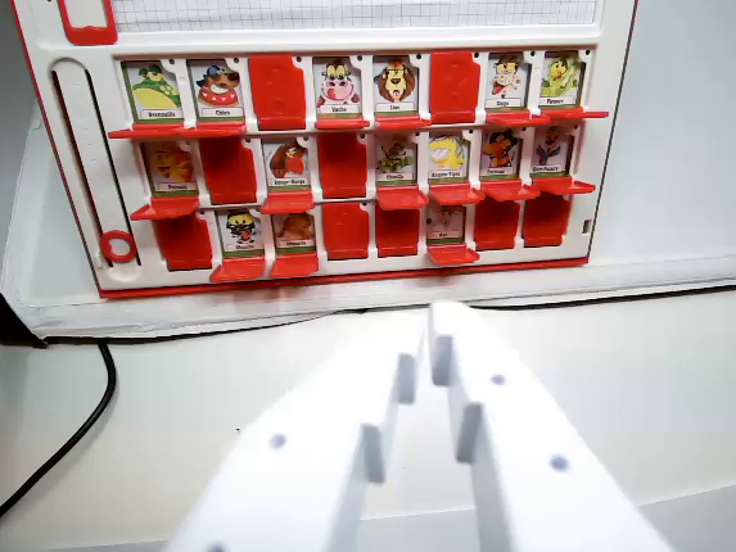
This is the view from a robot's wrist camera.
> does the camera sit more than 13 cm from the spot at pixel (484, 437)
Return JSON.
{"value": false}
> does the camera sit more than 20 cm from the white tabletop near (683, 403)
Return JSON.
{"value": true}
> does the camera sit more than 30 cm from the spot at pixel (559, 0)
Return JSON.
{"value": false}
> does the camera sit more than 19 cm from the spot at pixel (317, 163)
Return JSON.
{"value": true}
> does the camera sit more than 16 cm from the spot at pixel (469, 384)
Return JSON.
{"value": false}
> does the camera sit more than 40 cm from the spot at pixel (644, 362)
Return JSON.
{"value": false}
